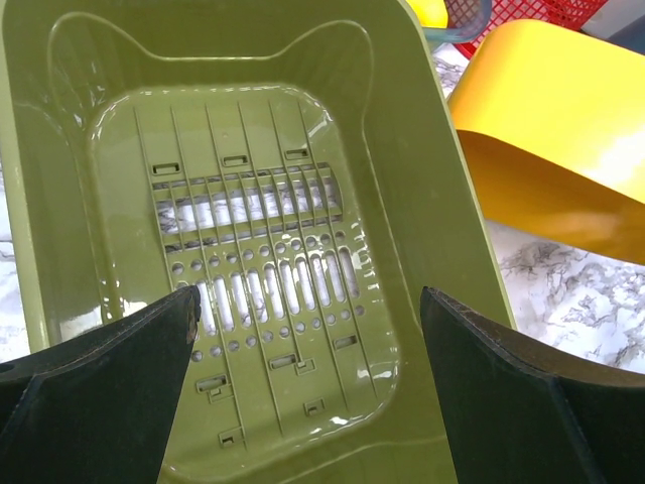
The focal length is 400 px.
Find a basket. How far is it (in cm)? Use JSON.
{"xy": [254, 151], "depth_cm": 39.0}
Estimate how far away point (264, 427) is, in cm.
33.8
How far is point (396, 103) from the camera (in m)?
0.329
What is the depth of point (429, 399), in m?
0.338
